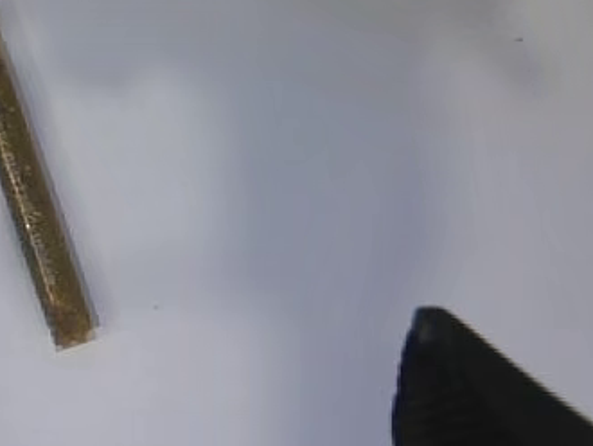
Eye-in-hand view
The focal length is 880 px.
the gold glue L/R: left
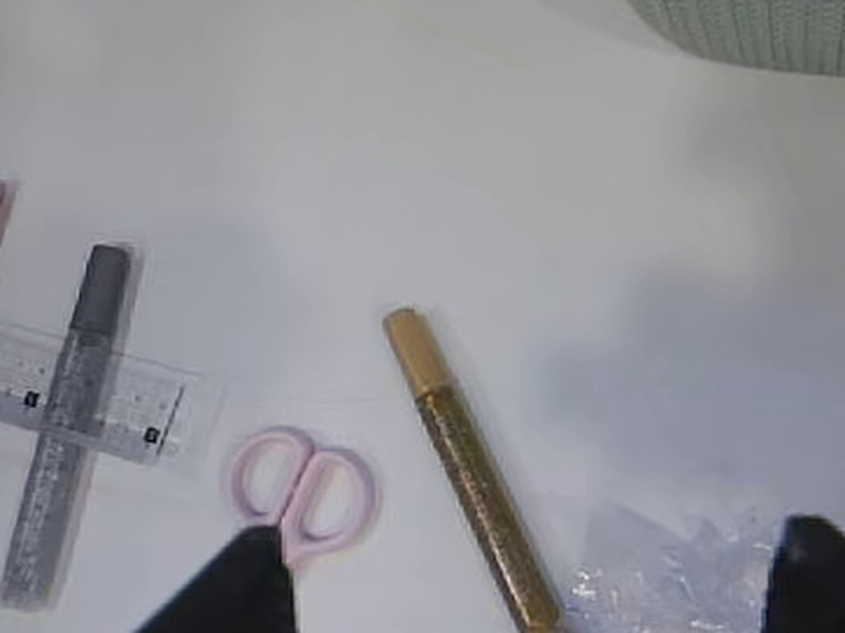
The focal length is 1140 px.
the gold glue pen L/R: left
